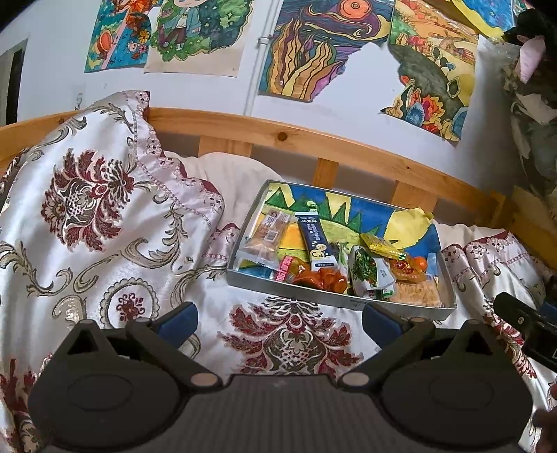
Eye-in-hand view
Which of these is closer to the viewer: the point at (249, 335) or the point at (379, 282)? Answer: the point at (249, 335)
Find the distance between the point at (196, 284) and the camera. Roughly is fine. Answer: 0.34 meters
From the camera, how far is the point at (301, 242)? Roughly is fine. Answer: 0.45 meters
what is distance of the point at (291, 122) to the camera
Roughly is fine. Answer: 0.55 meters
Could you estimate how far the point at (245, 92) is from the camera? Roughly is fine. Answer: 0.52 meters
What depth does the camera see the point at (290, 190) at? Roughly is fine. Answer: 0.52 meters
If I drew a straight line from the point at (290, 190) to the point at (196, 284), how long would it be? Roughly is fine. Answer: 0.28 meters
